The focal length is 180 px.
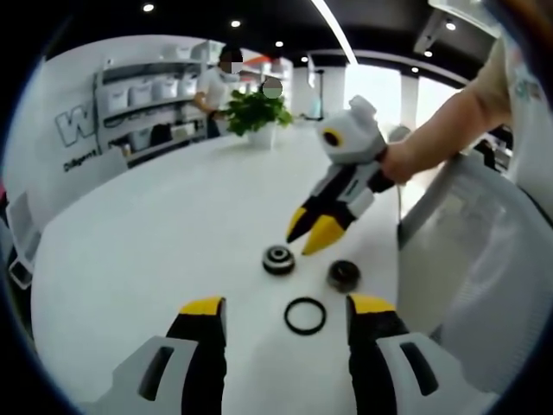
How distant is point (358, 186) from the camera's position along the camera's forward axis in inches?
7.48

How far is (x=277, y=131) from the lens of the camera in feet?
4.481

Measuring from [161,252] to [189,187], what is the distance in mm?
271

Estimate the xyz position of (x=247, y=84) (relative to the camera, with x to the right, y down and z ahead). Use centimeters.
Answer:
(-67.4, -245.7, 283.7)

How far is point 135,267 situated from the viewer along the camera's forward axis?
0.716 feet

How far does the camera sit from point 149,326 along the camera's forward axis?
14.4cm

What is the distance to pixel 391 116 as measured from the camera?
3.848m

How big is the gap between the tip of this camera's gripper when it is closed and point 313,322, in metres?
0.085

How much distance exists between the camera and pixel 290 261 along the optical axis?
8.88 inches

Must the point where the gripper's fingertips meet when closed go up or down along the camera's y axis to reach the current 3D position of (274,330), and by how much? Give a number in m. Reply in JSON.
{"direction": "down", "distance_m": 0.063}

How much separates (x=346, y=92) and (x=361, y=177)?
17.586ft

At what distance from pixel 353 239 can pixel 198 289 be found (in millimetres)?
245

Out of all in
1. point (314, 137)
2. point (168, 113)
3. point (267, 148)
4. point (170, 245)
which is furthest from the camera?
point (168, 113)

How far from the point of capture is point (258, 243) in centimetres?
28.1

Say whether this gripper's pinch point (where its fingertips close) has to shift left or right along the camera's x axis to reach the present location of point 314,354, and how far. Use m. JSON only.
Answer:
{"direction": "right", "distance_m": 0.027}

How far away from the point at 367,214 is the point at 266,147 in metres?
0.659

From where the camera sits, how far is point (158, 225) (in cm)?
31.7

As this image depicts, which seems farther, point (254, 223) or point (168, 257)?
point (254, 223)

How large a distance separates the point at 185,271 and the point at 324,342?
200 mm

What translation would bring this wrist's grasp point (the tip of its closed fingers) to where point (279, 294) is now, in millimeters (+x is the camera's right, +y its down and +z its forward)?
(-8, 37, 88)

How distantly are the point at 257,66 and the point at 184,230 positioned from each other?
378.4 centimetres

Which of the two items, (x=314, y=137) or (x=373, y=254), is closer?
(x=373, y=254)

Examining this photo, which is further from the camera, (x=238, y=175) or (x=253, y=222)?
(x=238, y=175)

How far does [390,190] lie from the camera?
0.448 metres

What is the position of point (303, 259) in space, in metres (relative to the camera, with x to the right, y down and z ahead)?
(0.029, 0.065, 0.251)

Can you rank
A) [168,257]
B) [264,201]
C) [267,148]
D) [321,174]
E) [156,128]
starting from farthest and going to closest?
[156,128]
[267,148]
[321,174]
[264,201]
[168,257]

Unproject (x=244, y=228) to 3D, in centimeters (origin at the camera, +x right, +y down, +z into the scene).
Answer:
(-6.6, 2.6, 31.3)
